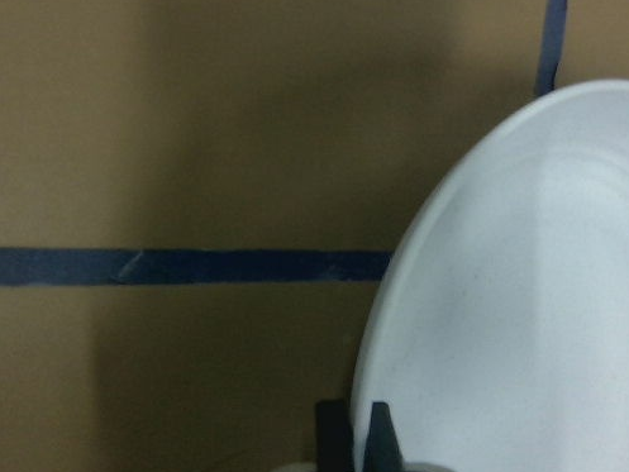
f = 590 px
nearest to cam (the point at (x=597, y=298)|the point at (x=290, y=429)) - the point at (x=290, y=429)
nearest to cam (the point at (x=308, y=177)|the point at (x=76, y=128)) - the point at (x=76, y=128)
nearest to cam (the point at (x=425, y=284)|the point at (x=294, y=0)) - the point at (x=294, y=0)
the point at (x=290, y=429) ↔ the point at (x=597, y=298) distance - 13 centimeters
